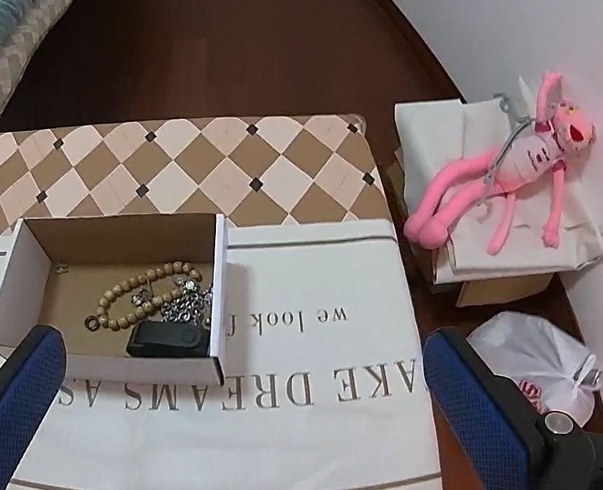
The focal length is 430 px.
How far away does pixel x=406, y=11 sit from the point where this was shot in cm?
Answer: Roughly 142.0 cm.
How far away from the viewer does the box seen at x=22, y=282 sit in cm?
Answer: The depth is 31.1 cm.
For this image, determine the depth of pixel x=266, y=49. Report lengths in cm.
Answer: 138.0 cm from the camera.
